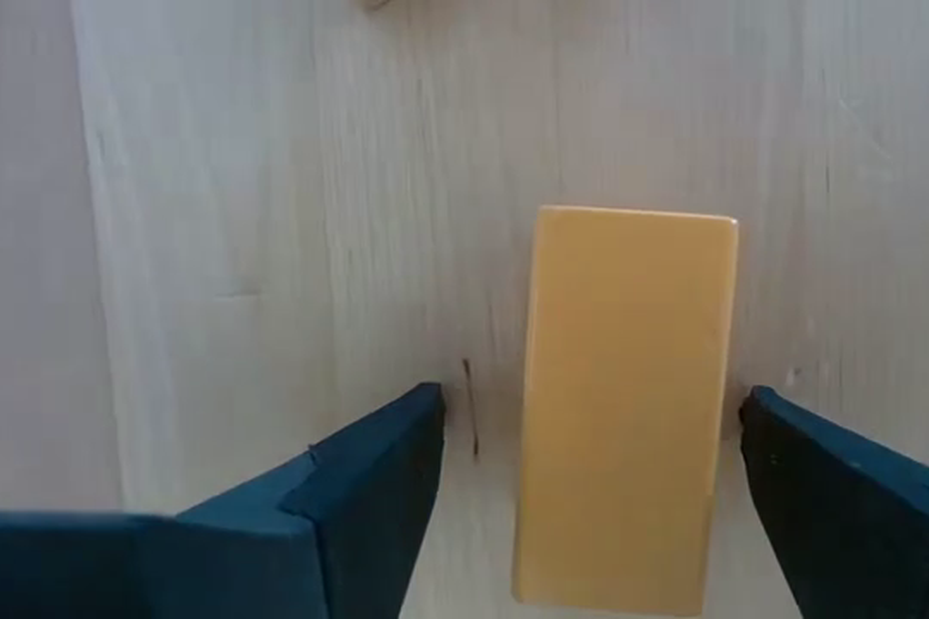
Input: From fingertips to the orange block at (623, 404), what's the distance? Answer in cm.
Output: About 2.7 centimetres straight-line.
